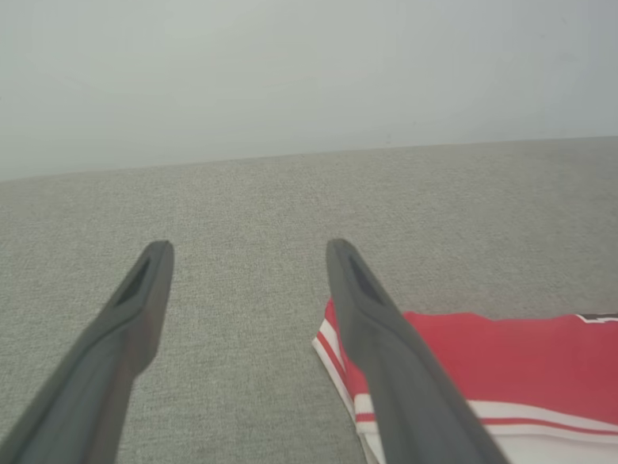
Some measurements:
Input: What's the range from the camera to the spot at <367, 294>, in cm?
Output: approx. 8.8 cm
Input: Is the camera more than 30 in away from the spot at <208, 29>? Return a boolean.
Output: false
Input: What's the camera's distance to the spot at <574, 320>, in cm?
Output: approx. 24.5 cm
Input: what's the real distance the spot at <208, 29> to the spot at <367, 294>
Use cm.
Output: approx. 51.2 cm
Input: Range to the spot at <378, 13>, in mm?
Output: approx. 531 mm
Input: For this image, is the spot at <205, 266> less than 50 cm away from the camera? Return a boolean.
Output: true
